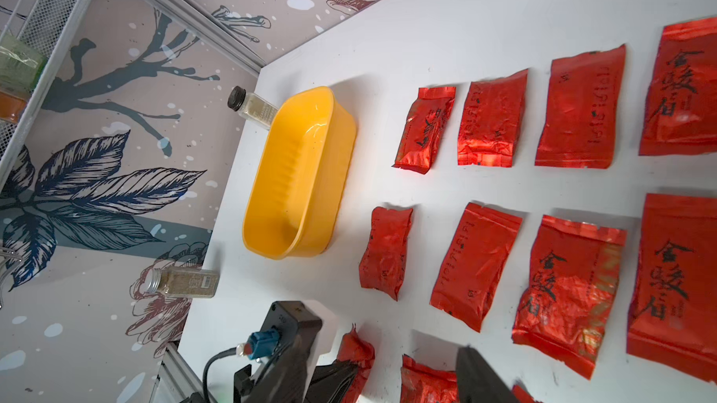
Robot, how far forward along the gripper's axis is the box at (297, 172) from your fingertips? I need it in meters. 0.404
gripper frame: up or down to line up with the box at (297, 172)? down
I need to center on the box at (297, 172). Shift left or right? left
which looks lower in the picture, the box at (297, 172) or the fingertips the fingertips
